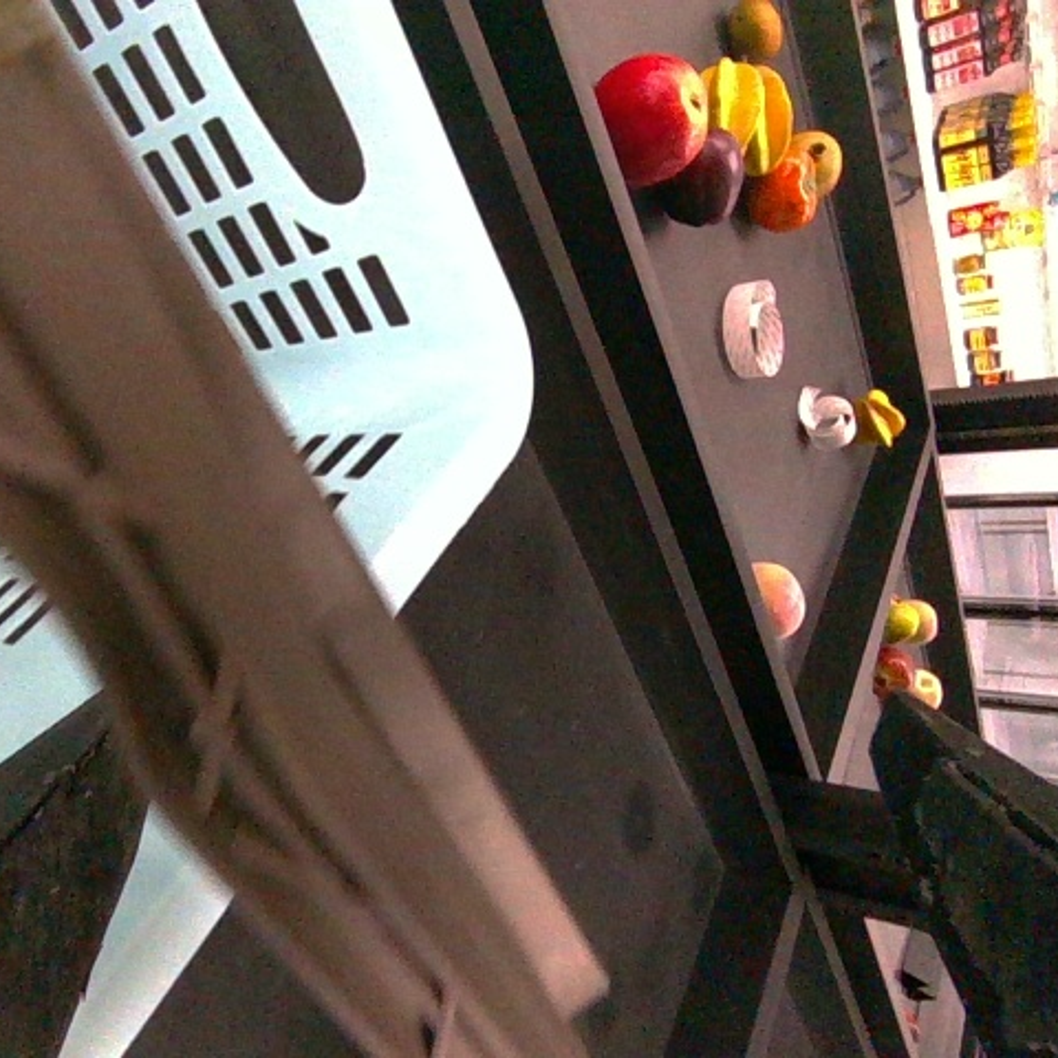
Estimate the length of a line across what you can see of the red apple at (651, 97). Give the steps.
True size ~ 9.6 cm
Endpoints: (637, 56), (678, 172)
Size in the image = sqrt((678 - 637)**2 + (172 - 56)**2) = 123 px
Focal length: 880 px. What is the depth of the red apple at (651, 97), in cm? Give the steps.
Distance from the camera = focal length * true size / size in the image = 880 * 9.6 / 123 = 68.7 cm
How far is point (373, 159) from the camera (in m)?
0.257
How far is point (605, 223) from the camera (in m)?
0.633
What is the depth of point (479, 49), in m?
0.499
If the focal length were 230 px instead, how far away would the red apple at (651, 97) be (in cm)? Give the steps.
Distance from the camera = focal length * true size / size in the image = 230 * 9.6 / 123 = 18.0 cm
